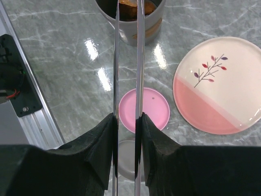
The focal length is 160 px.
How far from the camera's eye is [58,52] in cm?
38.8

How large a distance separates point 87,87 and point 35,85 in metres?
0.14

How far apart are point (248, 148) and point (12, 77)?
443 millimetres

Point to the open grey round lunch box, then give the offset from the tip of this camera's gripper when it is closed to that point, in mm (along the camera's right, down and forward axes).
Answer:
[151, 25], offset (34, -132, 103)

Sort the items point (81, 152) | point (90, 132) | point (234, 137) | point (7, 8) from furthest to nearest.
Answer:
point (7, 8) > point (234, 137) > point (90, 132) > point (81, 152)

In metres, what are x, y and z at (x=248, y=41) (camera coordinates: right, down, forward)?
(0.237, -0.114, 0.326)

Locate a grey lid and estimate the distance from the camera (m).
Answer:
(126,159), 0.394 m

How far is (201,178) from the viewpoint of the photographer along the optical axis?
0.098 ft

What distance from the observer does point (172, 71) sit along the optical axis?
1.193 ft

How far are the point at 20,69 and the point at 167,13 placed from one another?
370 mm

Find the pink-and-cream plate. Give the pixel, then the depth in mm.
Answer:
[216, 85], 350 mm

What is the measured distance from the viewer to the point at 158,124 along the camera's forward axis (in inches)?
14.62

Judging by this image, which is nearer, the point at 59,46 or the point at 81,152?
the point at 81,152

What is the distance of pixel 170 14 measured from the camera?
0.35 meters

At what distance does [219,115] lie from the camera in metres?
0.35

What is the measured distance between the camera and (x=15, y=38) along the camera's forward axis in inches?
15.45

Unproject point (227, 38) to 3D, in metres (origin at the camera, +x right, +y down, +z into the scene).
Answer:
(0.198, -0.123, 0.335)

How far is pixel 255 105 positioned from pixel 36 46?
1.722 ft

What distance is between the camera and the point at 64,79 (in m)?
0.39

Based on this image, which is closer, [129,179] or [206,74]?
[206,74]

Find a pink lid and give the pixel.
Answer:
(145, 109)
